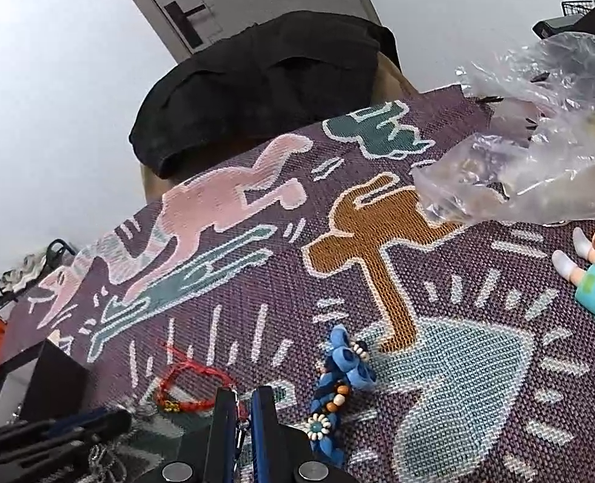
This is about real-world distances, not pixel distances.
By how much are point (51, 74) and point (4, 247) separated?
1.04 meters

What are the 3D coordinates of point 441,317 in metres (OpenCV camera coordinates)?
(0.090, 0.044, 0.216)

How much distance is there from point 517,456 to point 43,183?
2009mm

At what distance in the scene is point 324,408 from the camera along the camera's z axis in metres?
0.18

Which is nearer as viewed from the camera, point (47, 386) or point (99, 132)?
point (47, 386)

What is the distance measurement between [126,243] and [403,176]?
0.36m

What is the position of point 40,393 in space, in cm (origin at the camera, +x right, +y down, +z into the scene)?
(-21.7, 12.4, 24.4)

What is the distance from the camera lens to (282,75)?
1.899ft

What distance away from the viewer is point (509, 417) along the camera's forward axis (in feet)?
0.50

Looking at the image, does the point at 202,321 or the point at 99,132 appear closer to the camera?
the point at 202,321

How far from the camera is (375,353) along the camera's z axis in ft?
0.71

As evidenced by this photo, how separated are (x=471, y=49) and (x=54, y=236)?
2068 millimetres

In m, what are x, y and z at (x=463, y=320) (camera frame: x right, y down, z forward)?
(0.102, 0.044, 0.207)

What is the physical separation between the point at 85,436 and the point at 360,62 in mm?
598

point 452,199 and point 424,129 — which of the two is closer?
point 452,199

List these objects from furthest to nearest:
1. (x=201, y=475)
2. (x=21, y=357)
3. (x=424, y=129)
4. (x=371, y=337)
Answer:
1. (x=424, y=129)
2. (x=21, y=357)
3. (x=371, y=337)
4. (x=201, y=475)

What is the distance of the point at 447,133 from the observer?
37.0 centimetres

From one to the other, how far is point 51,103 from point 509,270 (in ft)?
5.98

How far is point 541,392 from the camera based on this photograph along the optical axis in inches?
6.05

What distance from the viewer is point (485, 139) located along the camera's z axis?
279 millimetres

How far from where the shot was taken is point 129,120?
152.6 cm

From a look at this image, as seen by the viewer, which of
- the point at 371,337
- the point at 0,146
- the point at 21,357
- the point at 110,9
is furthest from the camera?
the point at 0,146

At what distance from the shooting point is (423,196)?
0.27 metres
